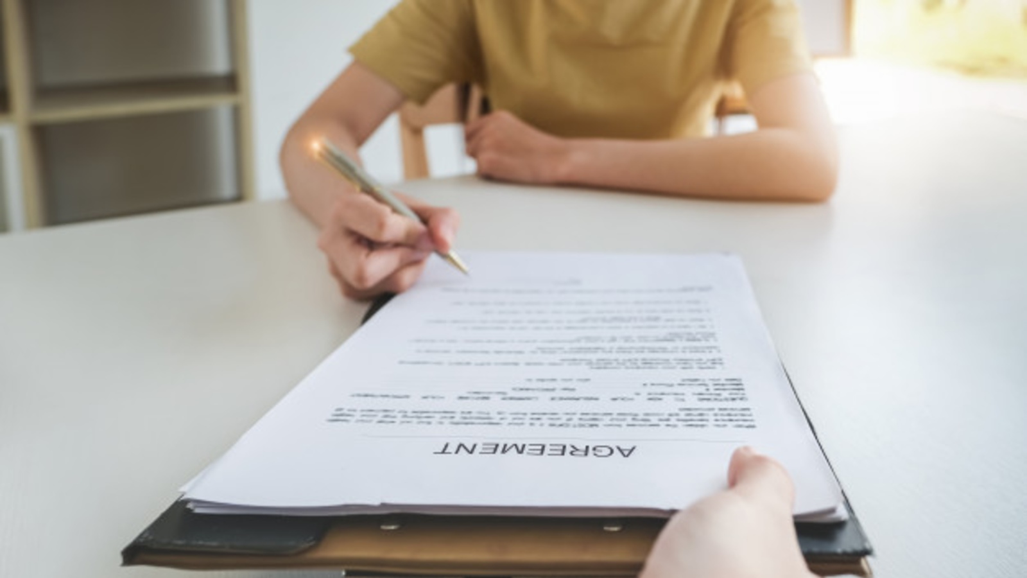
Q1. Could you check which is nearer to the camera, the white document or the brown folder? Tell me briefly.
A1. Closer: the brown folder

Q2. Camera distance of the spot at x=79, y=416? Report lengths in mm. Tell me briefly.
A2. 589 millimeters from the camera.

Q3. Estimate the real-world distance between the brown folder at pixel x=441, y=543 and the white document at pixel x=532, y=397. Report lengths in mm. Tell me briefly.
A3. 98 millimeters or so.

Q4. What distance is the spot at x=222, y=401 from the camera at? Report lengths in mm. Tell me briefly.
A4. 601 millimeters from the camera.

Q5. the depth at the spot at x=472, y=448? Report lengths in mm. Tell me briefly.
A5. Roughly 531 millimeters.

